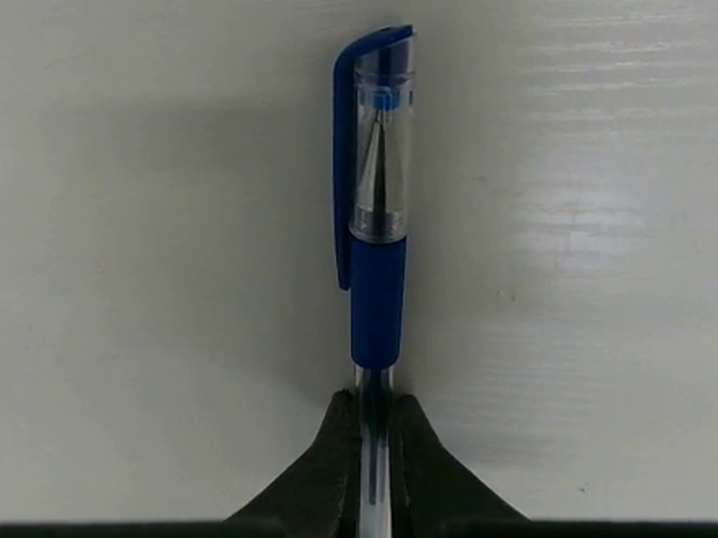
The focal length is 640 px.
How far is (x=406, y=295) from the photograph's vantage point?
13.0 cm

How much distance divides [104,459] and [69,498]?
23 mm

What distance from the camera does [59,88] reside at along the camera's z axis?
0.114 m

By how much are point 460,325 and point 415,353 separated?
0.040ft

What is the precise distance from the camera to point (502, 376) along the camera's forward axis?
140 mm

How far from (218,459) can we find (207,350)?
3.7cm

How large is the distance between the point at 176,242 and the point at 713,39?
101 millimetres

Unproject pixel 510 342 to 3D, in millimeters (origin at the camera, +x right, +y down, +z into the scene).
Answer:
(33, 16, 135)

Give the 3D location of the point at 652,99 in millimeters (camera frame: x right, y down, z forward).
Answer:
(49, -28, 106)

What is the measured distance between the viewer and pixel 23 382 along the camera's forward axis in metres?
0.154

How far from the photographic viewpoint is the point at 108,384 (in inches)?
5.98

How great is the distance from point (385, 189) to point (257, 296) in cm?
3.9

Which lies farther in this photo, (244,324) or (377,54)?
(244,324)

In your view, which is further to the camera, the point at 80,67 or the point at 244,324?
the point at 244,324

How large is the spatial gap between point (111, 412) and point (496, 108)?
0.115 metres

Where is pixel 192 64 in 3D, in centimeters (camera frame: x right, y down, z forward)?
(-2.7, -3.4, 11.0)

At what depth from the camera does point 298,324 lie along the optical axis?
13.7 cm

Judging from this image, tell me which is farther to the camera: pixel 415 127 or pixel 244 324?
pixel 244 324

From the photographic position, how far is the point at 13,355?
14.9cm

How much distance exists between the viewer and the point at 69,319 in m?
0.142

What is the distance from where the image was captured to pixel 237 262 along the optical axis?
5.12 inches
